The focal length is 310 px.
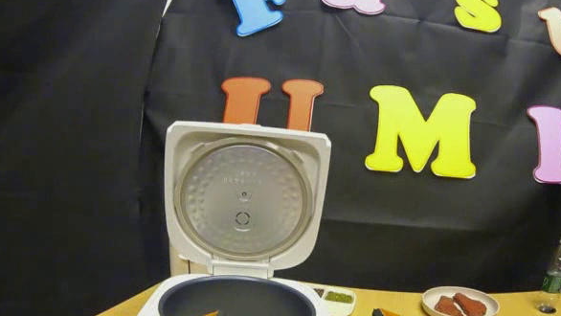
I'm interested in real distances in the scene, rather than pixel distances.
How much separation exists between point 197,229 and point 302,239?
15.4cm

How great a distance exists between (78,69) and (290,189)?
749 mm

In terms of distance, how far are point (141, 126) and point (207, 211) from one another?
0.645m

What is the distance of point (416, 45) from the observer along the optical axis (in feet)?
2.811

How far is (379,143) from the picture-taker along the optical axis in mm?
855

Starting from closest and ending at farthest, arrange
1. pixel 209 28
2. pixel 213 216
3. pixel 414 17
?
pixel 213 216 → pixel 414 17 → pixel 209 28

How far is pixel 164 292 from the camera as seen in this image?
1.104 ft

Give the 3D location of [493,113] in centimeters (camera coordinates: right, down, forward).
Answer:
(66.3, -17.7, 78.3)

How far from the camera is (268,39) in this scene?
942mm

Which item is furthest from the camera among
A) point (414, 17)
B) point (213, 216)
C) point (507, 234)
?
point (414, 17)

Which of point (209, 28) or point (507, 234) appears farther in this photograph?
point (209, 28)

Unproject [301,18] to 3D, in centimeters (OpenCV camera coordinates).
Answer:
(5.7, -53.5, 92.9)

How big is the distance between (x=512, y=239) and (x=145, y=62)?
1.344m

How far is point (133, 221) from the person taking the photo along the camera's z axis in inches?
34.66

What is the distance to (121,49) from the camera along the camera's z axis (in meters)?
0.816

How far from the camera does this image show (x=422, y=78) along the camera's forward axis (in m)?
0.850

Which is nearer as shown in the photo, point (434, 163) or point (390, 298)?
point (390, 298)

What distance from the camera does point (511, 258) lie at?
0.701 m

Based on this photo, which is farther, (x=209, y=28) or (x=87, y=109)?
(x=209, y=28)

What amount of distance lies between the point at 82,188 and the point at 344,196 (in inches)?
29.98

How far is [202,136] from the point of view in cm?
39.8

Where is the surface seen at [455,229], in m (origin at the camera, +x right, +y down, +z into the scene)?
(0.508, 0.230, 0.761)

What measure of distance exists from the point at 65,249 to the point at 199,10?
39.11 inches
